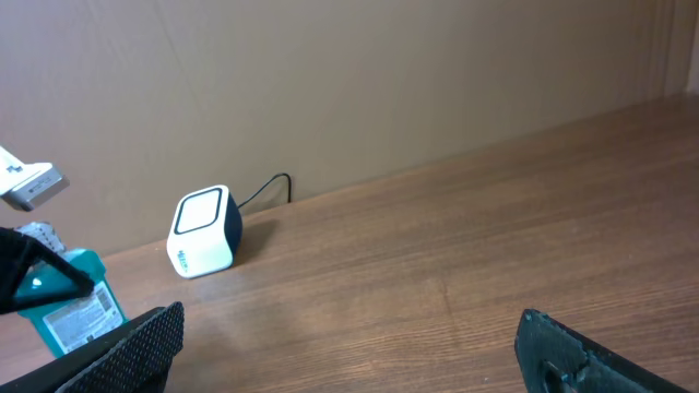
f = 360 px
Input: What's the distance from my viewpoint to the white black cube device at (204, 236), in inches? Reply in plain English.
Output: I'd estimate 19.5 inches.
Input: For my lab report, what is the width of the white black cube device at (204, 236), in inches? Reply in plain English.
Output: 4.3 inches or so.
